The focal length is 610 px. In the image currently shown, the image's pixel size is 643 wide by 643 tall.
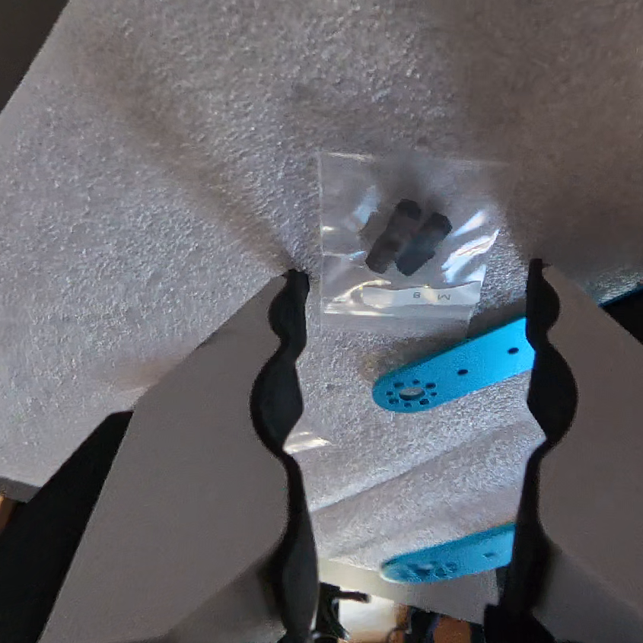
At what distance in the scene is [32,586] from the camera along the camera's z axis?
7.3 centimetres

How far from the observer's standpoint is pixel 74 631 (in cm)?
6.8

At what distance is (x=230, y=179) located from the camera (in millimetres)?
135

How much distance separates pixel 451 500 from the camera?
0.266 meters

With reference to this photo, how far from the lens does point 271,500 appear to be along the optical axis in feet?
0.260

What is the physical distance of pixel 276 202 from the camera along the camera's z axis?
0.456 ft

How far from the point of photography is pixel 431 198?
13.3cm

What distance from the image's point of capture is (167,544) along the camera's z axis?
75 mm

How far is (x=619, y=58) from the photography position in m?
0.104
